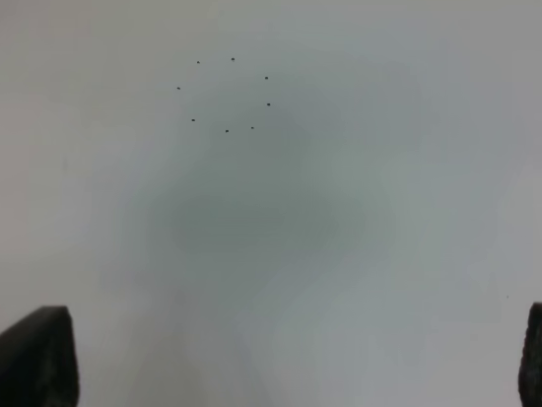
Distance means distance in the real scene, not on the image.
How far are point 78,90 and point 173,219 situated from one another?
140mm

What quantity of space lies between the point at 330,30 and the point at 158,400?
341 mm

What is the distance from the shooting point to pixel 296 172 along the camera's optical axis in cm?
42.8

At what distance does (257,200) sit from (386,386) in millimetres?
147

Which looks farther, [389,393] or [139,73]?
[139,73]

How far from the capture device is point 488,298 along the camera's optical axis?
0.38 m

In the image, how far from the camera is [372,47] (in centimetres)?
51.2

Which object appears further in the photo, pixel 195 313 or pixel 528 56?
pixel 528 56

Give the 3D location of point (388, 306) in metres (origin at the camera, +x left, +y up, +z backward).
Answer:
(-0.073, -0.064, -0.372)

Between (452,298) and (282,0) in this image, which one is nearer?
(452,298)

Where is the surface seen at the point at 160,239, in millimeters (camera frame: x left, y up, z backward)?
(71, -23, -388)

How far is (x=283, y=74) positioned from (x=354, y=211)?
5.52 inches

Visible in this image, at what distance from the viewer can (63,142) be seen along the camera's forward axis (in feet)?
1.40

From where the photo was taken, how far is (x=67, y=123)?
438 mm

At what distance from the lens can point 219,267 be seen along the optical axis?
38.0 cm

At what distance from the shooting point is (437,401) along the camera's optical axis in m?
0.34

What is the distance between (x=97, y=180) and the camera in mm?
411

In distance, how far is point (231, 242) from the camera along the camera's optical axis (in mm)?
391

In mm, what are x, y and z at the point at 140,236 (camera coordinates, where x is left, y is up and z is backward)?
(84, -21, -389)

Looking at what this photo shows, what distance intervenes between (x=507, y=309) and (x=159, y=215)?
23.0 cm

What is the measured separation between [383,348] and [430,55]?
272mm
